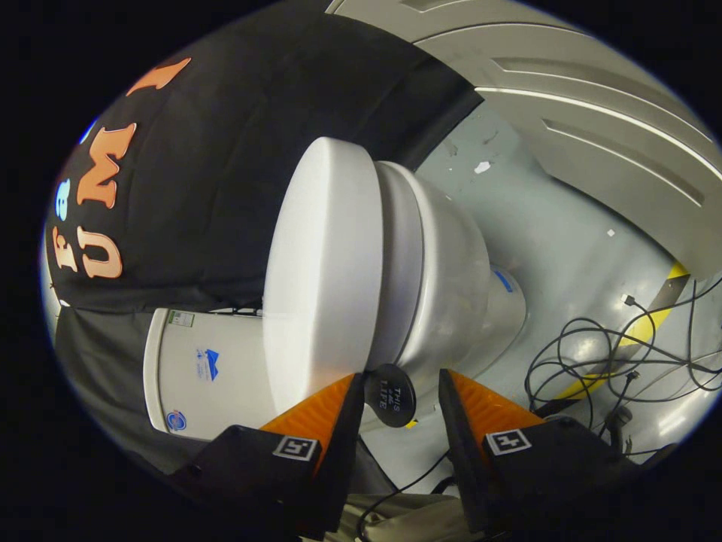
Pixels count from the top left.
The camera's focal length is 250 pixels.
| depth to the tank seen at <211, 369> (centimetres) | 43.2 |
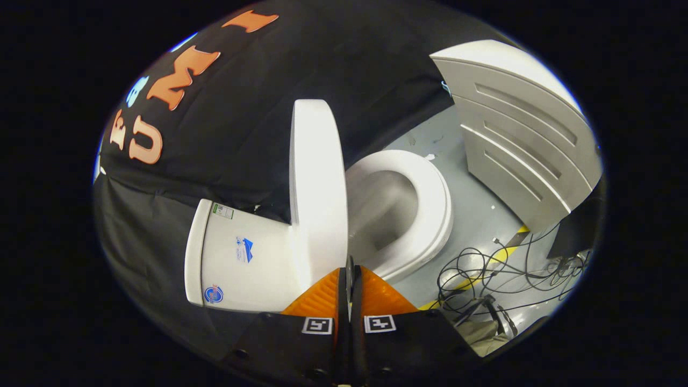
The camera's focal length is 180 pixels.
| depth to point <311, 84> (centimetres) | 60.3 |
